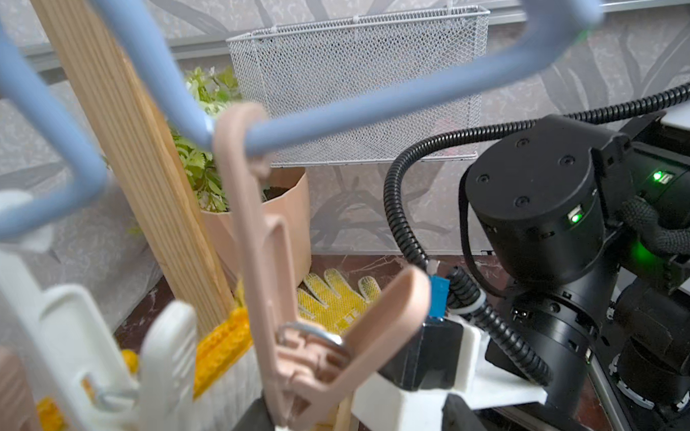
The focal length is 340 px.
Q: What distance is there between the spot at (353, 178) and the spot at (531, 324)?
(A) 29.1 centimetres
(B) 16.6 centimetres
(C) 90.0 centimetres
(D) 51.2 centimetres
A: D
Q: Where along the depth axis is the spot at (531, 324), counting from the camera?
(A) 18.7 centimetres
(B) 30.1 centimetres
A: A
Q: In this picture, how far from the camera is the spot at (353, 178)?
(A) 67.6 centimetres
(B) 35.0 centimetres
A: A
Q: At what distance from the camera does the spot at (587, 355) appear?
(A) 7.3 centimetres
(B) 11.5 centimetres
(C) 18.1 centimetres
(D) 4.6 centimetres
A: C
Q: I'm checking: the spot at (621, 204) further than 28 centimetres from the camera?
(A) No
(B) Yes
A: A
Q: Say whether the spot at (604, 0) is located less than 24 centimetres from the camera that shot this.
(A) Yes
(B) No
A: B
